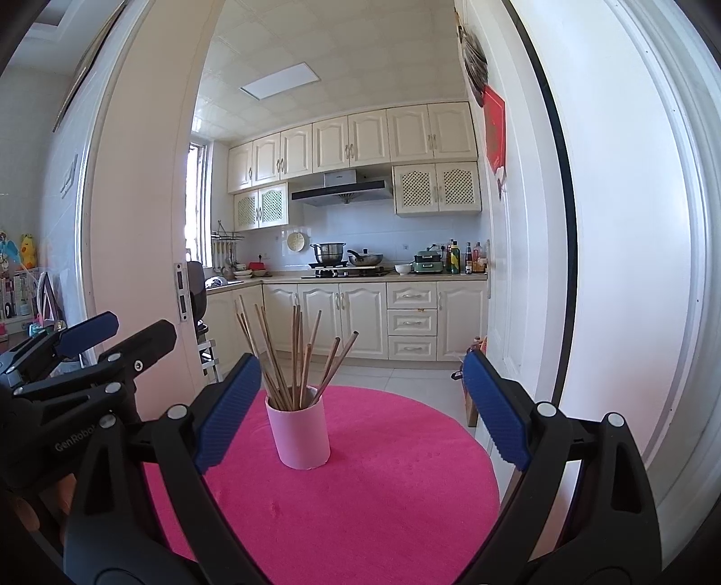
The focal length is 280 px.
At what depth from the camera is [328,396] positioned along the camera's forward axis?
56.3 cm

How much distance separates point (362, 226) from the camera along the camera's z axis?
276.0cm

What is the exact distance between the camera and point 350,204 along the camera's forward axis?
9.082 ft

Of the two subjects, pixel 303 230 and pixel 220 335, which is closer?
pixel 220 335

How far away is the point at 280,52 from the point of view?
52.45 inches

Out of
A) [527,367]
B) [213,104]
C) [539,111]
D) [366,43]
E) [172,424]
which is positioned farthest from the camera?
[213,104]

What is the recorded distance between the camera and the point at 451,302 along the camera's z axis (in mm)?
2114

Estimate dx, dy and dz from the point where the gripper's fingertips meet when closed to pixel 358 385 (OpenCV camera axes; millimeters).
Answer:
(-38, 794, 1916)

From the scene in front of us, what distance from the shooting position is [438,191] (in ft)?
7.523

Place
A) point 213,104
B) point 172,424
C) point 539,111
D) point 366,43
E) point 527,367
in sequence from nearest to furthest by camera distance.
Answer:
point 172,424 < point 539,111 < point 527,367 < point 366,43 < point 213,104

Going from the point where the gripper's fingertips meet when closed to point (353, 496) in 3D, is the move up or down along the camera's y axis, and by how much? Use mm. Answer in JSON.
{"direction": "down", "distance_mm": 245}

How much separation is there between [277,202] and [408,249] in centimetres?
143.2

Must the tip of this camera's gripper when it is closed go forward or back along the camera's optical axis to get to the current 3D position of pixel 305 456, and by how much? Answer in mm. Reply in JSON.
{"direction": "forward", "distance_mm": 198}

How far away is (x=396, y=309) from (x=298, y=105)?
6.579ft

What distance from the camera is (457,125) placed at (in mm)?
2078

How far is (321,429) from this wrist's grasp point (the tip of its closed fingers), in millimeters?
286

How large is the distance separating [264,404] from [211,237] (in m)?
2.581

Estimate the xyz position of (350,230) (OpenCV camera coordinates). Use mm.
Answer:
(-126, -485, 2804)

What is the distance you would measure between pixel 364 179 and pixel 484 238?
1251mm

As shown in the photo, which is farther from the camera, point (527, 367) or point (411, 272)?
point (411, 272)

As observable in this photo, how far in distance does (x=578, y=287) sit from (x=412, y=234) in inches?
91.21

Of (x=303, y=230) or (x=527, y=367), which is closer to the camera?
(x=527, y=367)

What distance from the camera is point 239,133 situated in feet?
8.156

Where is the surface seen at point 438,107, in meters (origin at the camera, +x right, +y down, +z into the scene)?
(0.676, -1.531, 2.097)

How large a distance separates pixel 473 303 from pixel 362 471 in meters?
1.941

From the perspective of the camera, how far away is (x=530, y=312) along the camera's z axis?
501 mm

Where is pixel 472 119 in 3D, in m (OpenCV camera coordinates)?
(0.964, -1.396, 2.030)
